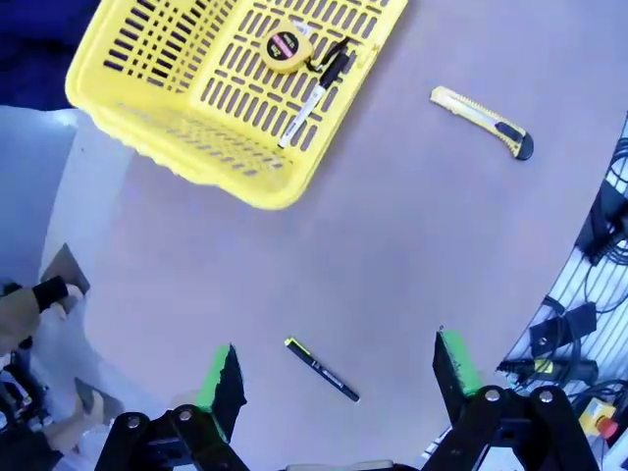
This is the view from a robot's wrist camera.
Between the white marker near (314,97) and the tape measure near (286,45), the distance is 2.9 in.
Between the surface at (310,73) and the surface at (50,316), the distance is 81.6 in.
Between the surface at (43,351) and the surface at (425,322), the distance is 91.4 in.
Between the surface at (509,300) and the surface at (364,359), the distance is 8.2 in.
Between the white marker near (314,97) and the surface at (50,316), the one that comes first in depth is the white marker near (314,97).
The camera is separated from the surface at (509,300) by 16.1 in.
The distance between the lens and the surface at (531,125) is 14.7 in.
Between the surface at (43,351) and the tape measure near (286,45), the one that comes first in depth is the tape measure near (286,45).
